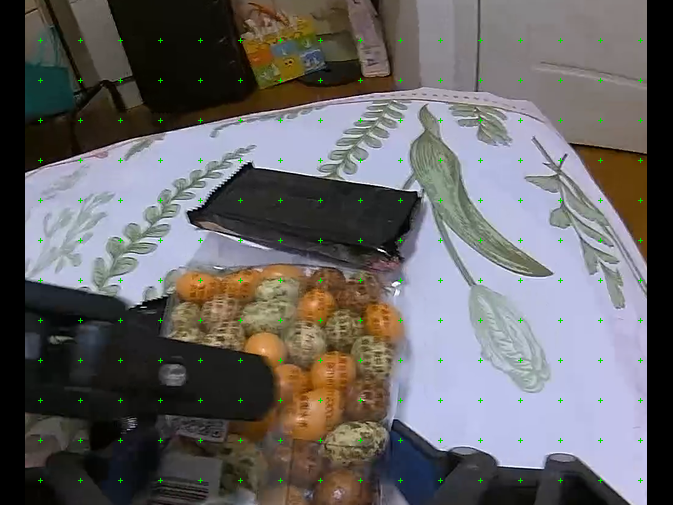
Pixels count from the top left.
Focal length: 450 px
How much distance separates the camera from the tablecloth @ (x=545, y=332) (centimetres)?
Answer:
18.3
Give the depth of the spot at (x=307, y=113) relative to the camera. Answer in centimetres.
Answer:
36.7
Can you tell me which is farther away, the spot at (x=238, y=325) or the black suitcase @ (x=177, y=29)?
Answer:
black suitcase @ (x=177, y=29)
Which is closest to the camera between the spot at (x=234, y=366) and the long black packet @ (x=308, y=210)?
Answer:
spot at (x=234, y=366)
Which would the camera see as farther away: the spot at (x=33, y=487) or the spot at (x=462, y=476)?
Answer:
spot at (x=462, y=476)
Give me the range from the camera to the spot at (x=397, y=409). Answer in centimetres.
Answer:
16.2
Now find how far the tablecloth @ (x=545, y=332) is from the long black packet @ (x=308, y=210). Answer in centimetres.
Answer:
12.8
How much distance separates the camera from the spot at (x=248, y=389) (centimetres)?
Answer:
10.7
